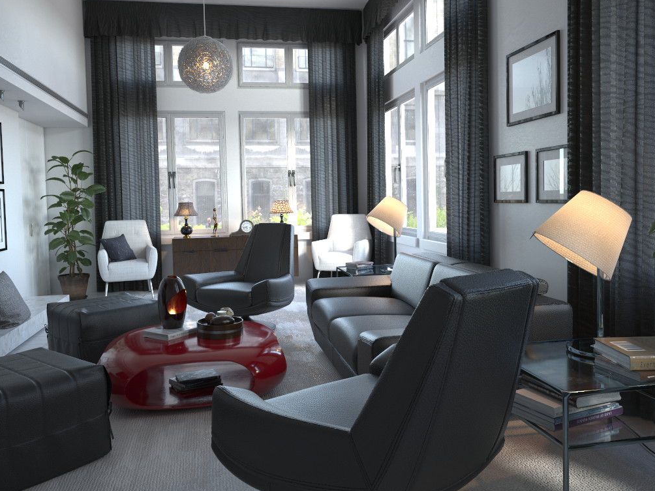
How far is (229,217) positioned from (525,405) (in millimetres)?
5373

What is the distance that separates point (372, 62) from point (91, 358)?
4624 millimetres

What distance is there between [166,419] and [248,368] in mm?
439

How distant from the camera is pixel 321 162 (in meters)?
6.99

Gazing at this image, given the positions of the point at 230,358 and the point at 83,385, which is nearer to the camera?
the point at 83,385

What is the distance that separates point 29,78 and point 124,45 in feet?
7.24

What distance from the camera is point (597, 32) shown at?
274cm

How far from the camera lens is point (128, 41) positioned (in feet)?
21.2

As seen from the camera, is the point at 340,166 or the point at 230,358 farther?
the point at 340,166

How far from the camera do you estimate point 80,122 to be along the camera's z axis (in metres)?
6.17

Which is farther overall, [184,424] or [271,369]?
[271,369]

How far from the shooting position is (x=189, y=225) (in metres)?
6.89

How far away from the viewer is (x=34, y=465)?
211 cm

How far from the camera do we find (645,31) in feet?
7.96

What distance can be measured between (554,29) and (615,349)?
80.9 inches

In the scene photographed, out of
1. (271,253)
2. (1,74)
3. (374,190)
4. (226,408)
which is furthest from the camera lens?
(374,190)

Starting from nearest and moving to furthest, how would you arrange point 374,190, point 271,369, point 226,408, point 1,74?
point 226,408, point 271,369, point 1,74, point 374,190

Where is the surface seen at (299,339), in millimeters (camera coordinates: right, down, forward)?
(-201, 679, 4211)

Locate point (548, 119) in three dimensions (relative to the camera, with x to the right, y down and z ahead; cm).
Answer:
(129, -74, 335)

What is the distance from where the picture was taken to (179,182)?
22.4 ft

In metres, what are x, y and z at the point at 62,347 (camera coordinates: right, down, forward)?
(-1.65, 0.64, 3.63)

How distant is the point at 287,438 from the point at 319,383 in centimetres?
164

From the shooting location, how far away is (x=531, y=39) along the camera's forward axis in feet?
11.5
